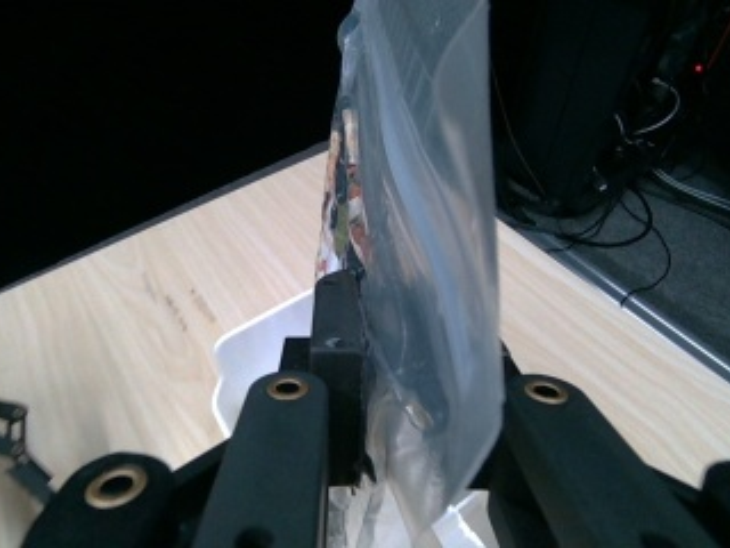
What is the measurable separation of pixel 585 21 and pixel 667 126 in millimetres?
508

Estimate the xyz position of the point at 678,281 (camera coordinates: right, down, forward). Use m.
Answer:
(0.821, 0.021, 1.344)

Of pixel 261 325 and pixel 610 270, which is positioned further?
pixel 610 270

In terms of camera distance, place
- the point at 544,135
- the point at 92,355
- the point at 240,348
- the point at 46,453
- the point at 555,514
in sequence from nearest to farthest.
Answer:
the point at 555,514, the point at 240,348, the point at 46,453, the point at 92,355, the point at 544,135

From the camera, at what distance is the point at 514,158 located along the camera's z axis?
1.491 meters

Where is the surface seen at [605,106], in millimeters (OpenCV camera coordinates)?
(566, -397, 1200)

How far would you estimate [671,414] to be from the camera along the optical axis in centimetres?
39.8

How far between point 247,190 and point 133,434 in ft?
1.012

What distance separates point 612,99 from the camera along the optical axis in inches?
46.48

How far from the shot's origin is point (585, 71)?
1195mm

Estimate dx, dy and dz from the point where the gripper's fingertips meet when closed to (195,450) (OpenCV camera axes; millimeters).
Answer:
(-134, 128, 261)

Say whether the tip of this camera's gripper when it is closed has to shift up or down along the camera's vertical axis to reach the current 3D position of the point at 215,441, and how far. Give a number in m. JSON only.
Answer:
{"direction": "down", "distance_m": 0.123}

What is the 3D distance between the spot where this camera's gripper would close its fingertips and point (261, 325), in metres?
0.247

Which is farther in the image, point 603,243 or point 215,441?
point 603,243

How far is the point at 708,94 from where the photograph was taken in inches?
57.27

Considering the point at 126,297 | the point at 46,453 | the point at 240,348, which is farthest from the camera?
the point at 126,297

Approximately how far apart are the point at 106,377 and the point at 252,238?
20.1 cm

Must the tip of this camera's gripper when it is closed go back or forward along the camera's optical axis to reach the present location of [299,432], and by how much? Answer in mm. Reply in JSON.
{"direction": "back", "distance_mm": 50}

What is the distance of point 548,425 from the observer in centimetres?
6.6

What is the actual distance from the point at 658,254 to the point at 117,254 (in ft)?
4.586

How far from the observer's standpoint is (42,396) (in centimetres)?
40.6

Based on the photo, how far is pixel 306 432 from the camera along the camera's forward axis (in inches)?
2.47

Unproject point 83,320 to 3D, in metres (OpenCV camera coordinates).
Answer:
(-0.271, 0.045, 0.458)

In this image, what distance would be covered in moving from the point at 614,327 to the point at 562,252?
1026 mm

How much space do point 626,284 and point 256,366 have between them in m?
1.241

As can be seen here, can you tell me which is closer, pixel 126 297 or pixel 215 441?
pixel 215 441

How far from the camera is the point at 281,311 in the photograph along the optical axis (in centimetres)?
35.2
